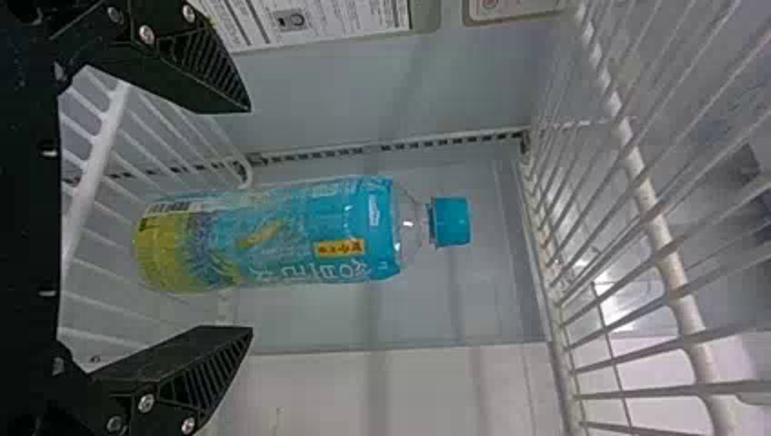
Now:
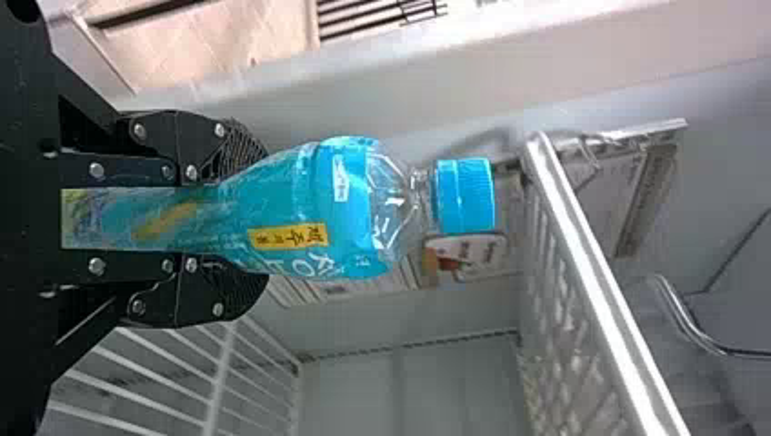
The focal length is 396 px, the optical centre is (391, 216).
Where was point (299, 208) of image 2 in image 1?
moved
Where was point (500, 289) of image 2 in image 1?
[522, 47]
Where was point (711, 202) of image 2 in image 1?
out of view
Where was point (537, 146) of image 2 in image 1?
out of view
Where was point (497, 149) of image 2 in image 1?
out of view
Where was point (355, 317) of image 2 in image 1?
[320, 85]
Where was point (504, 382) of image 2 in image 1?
[499, 196]
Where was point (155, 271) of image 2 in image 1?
on the gripper
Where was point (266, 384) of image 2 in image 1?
[200, 168]
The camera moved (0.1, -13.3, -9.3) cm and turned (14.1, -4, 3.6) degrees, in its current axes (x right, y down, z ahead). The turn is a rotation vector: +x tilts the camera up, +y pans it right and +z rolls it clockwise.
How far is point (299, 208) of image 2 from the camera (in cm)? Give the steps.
In image 1: it moved, so can't triangulate
Estimated depth ≈ 11.8 cm
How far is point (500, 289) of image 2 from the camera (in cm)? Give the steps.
In image 1: (522, 47)
Lens distortion: small
Without the rotation = (522, 47) rotated by (-14.1, 4, -3.6) degrees = (535, 142)
Parallax in y = 142 - 289 = -147 px
Pixels from centre = 142 - 216 = -74 px
Depth = (focal length · move down - pixels from centre · move ahead) / parallax = (396 · (-13.3) - (-74) · (-9.3)) / (-147) = (-5266.8 - 688.2) / (-147) = -5955 / (-147) = 40.5 cm
